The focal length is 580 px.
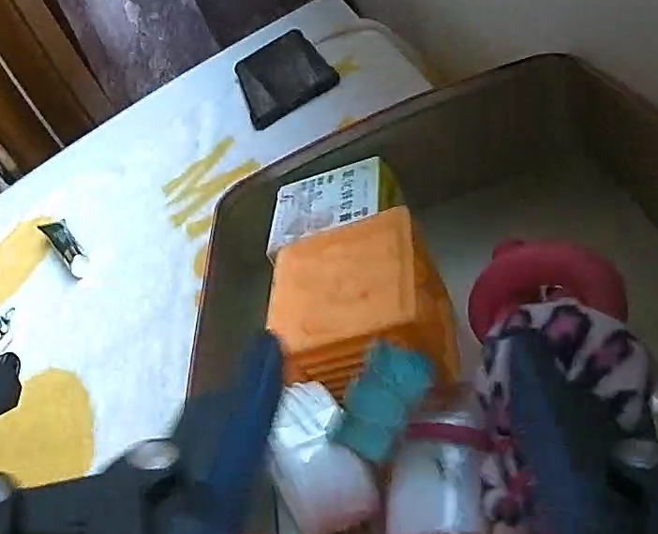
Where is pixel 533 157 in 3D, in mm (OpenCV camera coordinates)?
(98, -52, 262)

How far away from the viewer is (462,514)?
0.438ft

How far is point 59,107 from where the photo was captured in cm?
177.7

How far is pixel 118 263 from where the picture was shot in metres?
0.398

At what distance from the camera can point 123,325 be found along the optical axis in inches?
13.43

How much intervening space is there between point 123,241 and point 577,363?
364mm

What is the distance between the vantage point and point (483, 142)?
0.259 m

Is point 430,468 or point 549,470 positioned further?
point 430,468

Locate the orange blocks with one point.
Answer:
[359, 298]

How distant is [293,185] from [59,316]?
0.773 feet

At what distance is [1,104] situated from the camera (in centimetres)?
157.5

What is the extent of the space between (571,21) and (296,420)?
0.182 m

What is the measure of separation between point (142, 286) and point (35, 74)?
1.698 m

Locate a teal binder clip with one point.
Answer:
[384, 398]

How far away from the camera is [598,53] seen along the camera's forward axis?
0.196 meters

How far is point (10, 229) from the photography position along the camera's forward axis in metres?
0.574

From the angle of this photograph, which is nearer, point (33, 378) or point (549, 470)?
point (549, 470)

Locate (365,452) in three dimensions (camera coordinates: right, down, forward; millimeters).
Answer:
(9, 50, 150)

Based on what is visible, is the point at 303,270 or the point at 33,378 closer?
the point at 303,270
